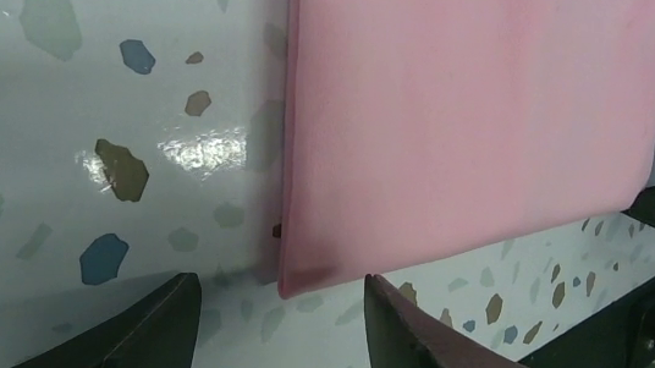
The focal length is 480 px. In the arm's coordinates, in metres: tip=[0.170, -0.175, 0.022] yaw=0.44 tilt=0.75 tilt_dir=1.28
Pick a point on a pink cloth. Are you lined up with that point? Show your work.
Pink cloth: at (482, 49)
Where the gripper would land if lowered straight down: (253, 261)
Gap right in the picture ≈ 0.093 m
Gap up in the picture ≈ 0.070 m
Picture right, in the arm's axes = (cos(yaw), sin(yaw)) = (cos(0.44), sin(0.44)) = (0.905, 0.426)
Picture up, in the arm's axes = (-sin(yaw), cos(yaw)) = (-0.426, 0.905)
Move = gap right * picture right + gap up * picture up = 0.093 * (0.905, 0.426) + 0.070 * (-0.426, 0.905) = (0.054, 0.103) m
Target = tip + move = (0.170, -0.175) + (0.054, 0.103) = (0.224, -0.072) m
Distance to move = sqrt(0.054^2 + 0.103^2) = 0.116 m
Lined up (within 0.02 m)? 0.116 >= 0.02, so no
